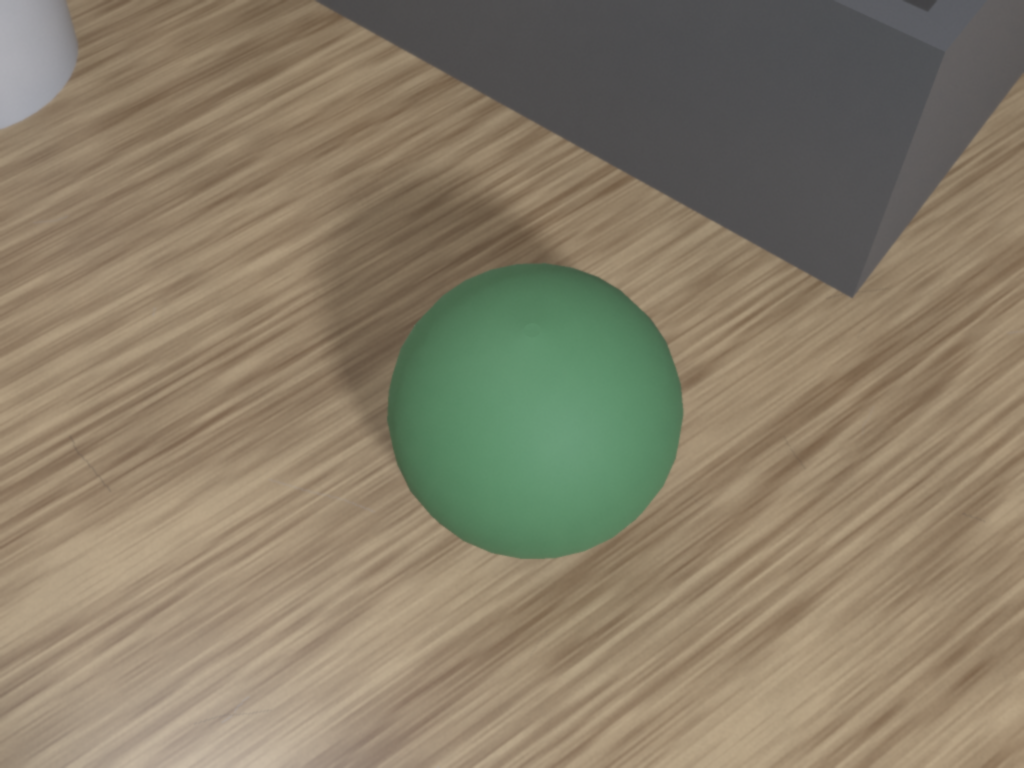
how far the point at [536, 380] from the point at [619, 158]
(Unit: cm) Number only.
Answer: 11
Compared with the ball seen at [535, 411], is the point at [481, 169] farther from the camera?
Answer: Yep
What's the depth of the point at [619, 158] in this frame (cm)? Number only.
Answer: 29
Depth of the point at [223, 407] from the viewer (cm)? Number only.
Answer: 26
